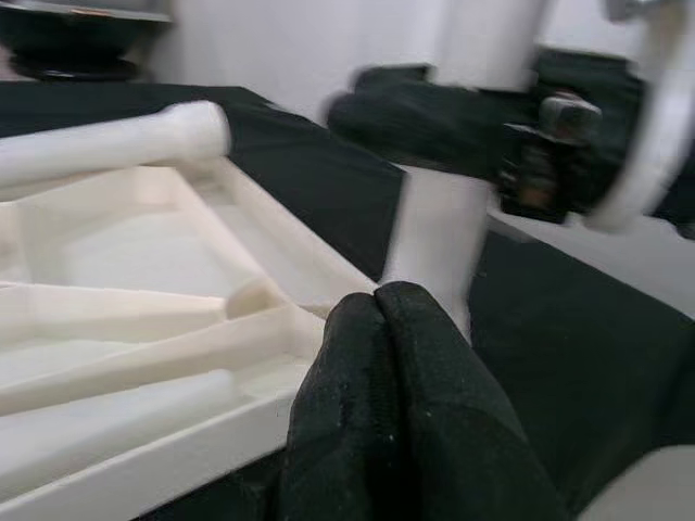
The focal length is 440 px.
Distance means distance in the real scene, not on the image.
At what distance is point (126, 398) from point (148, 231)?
188mm

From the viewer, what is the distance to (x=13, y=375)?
19.6cm

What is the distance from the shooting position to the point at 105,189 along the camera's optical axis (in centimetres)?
34.2

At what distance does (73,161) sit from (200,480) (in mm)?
272

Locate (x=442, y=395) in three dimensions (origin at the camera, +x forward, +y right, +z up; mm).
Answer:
(60, 12, -19)

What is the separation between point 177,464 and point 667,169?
0.631 feet

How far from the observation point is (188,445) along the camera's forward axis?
16.3 cm

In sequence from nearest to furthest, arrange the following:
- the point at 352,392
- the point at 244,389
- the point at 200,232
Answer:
the point at 352,392 < the point at 244,389 < the point at 200,232

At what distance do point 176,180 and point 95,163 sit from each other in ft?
0.198

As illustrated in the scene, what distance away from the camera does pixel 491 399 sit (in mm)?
61

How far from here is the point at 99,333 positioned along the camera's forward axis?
22.6 centimetres

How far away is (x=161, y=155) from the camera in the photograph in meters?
0.377

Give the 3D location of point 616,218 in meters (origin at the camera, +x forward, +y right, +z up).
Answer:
(0.145, 0.085, 0.013)

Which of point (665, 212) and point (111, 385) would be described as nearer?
point (665, 212)

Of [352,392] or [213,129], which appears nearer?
[352,392]

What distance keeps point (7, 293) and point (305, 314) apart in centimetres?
14.9

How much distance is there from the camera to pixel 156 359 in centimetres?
20.2

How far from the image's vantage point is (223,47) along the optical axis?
2.854ft

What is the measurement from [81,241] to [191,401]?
0.184 meters

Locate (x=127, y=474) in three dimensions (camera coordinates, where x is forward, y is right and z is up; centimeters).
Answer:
(15.1, -7.9, -7.5)

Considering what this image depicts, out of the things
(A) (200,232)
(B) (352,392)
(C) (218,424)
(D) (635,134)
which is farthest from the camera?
(A) (200,232)

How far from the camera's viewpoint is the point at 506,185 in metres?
0.154

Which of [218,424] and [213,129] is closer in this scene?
[218,424]
